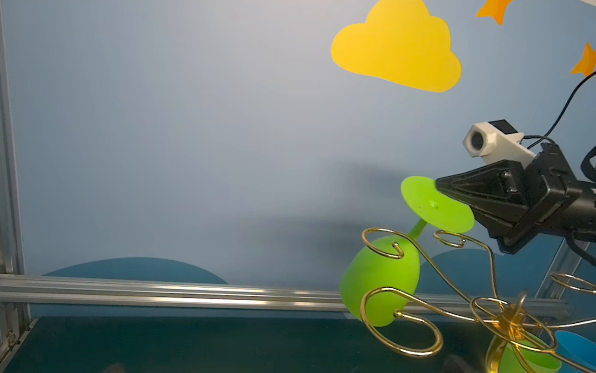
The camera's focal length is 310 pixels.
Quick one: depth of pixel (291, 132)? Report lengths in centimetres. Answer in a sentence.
That's 54.2 cm.

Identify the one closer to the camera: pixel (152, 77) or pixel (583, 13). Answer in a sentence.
Pixel (152, 77) is the nearer one.

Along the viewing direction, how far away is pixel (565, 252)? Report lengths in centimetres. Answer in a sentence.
It's 80.5 cm away.

